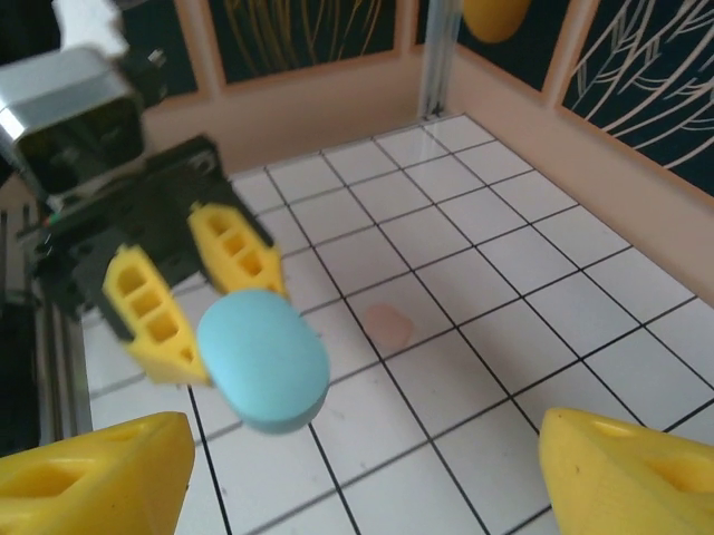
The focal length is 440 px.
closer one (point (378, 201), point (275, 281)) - Point (275, 281).
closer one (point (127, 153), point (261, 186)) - Point (127, 153).
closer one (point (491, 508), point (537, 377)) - Point (491, 508).
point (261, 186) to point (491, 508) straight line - 53.7 centimetres.
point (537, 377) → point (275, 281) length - 38.3 centimetres.
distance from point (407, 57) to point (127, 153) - 75.7 centimetres.
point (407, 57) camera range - 81.1 centimetres.
